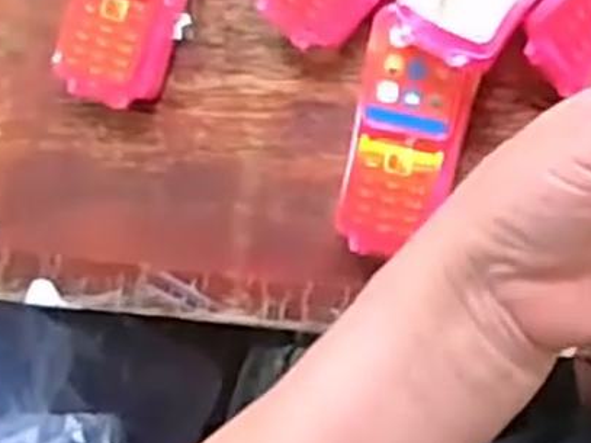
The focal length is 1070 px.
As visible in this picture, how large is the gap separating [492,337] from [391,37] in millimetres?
157

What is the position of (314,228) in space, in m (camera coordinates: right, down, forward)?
(0.009, 0.003, 0.462)

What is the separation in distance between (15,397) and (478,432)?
318 mm

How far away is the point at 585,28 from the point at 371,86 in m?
0.090

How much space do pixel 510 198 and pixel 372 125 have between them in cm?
13.7

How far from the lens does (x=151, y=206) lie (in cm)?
48.0

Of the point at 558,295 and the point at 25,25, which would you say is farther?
the point at 25,25

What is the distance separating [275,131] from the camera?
0.471m

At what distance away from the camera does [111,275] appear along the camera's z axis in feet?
1.598

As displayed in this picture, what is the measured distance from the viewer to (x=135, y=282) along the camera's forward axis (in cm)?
48.4

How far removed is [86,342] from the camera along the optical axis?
0.616 metres

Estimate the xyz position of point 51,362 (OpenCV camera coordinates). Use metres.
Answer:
(-0.123, 0.072, 0.579)

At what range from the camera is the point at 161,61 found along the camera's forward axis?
18.65 inches

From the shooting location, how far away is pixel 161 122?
486 mm

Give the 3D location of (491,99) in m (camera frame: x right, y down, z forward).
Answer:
(0.083, -0.052, 0.445)

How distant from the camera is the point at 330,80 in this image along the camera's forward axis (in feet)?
1.518

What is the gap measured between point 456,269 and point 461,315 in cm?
1.5

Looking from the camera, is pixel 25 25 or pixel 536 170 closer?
pixel 536 170

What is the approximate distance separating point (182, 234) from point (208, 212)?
1.5 centimetres

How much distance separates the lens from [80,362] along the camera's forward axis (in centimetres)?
61.4
